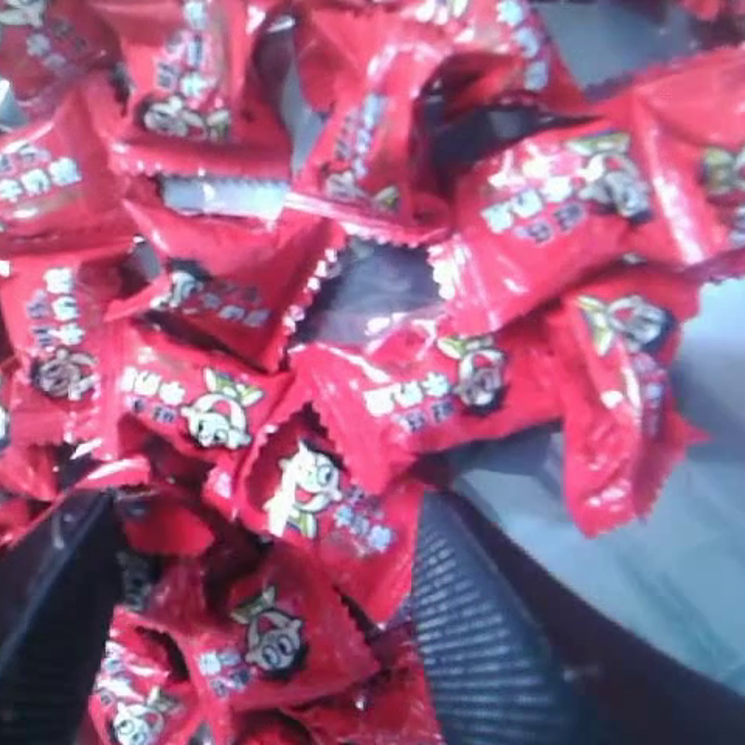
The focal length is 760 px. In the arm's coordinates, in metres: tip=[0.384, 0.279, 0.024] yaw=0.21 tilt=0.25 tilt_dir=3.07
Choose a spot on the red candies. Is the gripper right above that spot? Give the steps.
Red candies: at (227, 412)
Where the gripper would land: (288, 501)
Gap right in the image: about -0.011 m
Gap up in the image: about 0.016 m
Image right, in the arm's axes = (cos(yaw), sin(yaw)) = (cos(0.21), sin(0.21)) = (0.978, 0.208)
Image up, in the arm's axes = (-sin(yaw), cos(yaw)) = (-0.208, 0.978)
Move = gap right * image right + gap up * image up = -0.011 * (0.978, 0.208) + 0.016 * (-0.208, 0.978) = (-0.014, 0.013) m
Target = tip + move = (0.384, 0.279) + (-0.014, 0.013) = (0.370, 0.292) m
Distance to move = sqrt((-0.014)^2 + 0.013^2) = 0.019 m
Lined up (within 0.02 m)? 0.019 < 0.02, so yes
